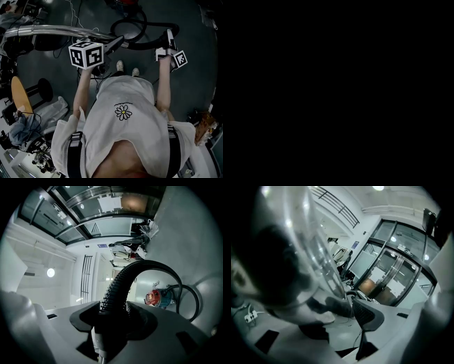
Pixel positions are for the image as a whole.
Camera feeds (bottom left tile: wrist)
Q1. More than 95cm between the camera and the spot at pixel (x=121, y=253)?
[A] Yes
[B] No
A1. [A]

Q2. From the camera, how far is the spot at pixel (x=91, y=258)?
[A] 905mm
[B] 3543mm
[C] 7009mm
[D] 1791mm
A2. [B]

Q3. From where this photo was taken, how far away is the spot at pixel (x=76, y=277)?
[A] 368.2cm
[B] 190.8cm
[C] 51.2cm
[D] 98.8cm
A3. [A]

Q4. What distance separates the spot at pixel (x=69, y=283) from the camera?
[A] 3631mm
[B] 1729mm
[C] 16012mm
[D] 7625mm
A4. [A]

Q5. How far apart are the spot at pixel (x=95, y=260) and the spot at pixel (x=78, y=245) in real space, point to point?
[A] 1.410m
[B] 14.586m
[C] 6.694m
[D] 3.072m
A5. [A]

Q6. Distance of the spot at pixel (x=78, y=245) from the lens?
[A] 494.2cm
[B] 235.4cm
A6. [B]

